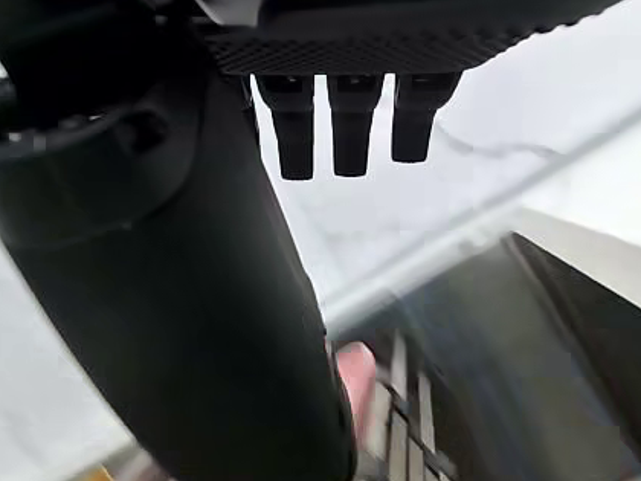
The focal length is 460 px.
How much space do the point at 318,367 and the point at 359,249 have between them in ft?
1.40

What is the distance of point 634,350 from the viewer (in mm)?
175

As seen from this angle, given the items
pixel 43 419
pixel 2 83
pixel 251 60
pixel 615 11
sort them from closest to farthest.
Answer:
pixel 2 83 → pixel 251 60 → pixel 615 11 → pixel 43 419

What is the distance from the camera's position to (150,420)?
0.07 meters

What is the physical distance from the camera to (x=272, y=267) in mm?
63

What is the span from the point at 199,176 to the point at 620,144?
18.03 inches

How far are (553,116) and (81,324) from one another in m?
0.47

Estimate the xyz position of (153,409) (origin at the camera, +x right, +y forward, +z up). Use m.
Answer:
(-0.023, 0.065, -0.023)

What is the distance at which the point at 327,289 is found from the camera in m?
0.52

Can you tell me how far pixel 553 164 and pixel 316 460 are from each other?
0.44 meters

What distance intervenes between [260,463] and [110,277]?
0.04m

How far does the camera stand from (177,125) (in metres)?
0.05

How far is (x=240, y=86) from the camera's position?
81mm

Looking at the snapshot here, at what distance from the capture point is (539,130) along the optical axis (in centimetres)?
43.7

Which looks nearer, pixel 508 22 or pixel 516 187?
pixel 508 22

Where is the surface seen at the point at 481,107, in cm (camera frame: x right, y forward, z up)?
(16.0, 44.6, 13.3)

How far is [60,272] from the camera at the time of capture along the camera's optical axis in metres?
0.05

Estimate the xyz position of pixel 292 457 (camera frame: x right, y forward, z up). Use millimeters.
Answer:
(-4, 75, -34)

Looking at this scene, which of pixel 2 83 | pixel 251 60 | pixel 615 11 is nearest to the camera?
pixel 2 83

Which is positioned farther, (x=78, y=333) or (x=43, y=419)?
(x=43, y=419)

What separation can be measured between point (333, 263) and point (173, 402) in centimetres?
44.7

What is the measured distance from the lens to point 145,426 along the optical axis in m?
0.07
